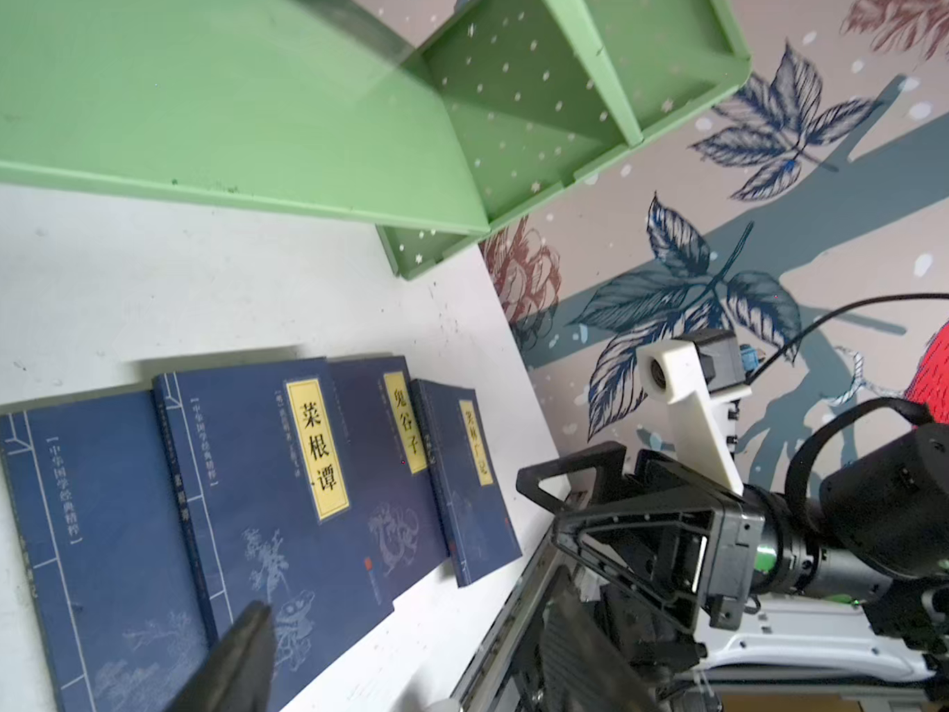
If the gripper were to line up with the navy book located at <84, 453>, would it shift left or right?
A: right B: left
B

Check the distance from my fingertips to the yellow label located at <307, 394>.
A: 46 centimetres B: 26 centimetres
B

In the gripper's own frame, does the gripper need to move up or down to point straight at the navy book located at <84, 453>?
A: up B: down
B

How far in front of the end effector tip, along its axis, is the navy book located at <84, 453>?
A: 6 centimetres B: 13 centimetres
B

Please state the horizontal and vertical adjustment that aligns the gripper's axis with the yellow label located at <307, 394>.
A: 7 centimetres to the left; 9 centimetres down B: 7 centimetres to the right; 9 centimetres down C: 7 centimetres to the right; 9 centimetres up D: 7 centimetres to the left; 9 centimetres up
A

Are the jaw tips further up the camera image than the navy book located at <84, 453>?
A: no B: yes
A

